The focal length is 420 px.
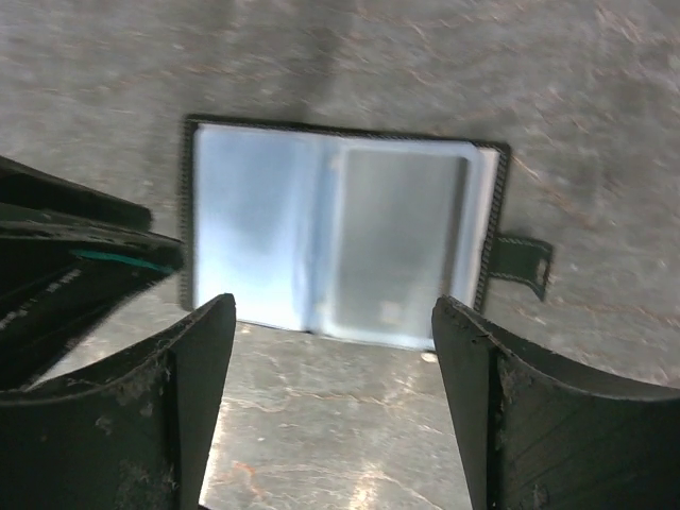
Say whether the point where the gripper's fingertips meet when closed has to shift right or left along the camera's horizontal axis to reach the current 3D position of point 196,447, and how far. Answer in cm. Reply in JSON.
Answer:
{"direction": "left", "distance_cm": 3.5}

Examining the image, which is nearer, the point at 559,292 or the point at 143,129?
the point at 559,292

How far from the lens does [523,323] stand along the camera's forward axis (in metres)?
0.200

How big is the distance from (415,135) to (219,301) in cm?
11.6

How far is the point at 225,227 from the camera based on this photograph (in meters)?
0.210

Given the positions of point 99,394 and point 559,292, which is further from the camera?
point 559,292

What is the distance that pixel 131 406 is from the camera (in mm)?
75

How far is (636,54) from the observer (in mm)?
171

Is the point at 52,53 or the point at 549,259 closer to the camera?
the point at 549,259

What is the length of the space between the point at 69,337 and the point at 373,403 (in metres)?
0.148

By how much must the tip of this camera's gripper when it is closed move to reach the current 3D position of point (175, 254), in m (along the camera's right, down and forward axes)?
(-0.059, -0.018, 0.006)

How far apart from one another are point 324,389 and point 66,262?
14.4 centimetres

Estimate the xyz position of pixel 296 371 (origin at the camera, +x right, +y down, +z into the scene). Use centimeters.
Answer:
(-2.2, 6.3, 22.7)

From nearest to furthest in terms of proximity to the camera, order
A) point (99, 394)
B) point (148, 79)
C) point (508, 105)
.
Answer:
1. point (99, 394)
2. point (508, 105)
3. point (148, 79)

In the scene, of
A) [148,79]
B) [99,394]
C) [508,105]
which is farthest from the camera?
[148,79]

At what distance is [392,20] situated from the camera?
7.28 inches

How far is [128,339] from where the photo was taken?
0.243m

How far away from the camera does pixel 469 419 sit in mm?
112

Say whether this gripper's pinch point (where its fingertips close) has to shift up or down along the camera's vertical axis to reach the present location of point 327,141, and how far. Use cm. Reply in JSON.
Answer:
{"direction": "up", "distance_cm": 7.1}

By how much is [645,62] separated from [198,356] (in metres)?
0.205

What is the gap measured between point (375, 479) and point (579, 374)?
18.5cm

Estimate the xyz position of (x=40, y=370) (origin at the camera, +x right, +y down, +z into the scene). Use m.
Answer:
(-0.091, 0.035, 0.126)

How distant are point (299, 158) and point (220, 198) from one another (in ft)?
0.147

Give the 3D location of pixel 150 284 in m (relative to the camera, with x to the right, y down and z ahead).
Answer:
(-0.069, 0.010, 0.153)

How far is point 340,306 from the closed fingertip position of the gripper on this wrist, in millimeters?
57

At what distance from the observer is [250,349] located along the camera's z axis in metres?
0.230

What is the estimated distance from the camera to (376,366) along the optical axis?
21.8 cm
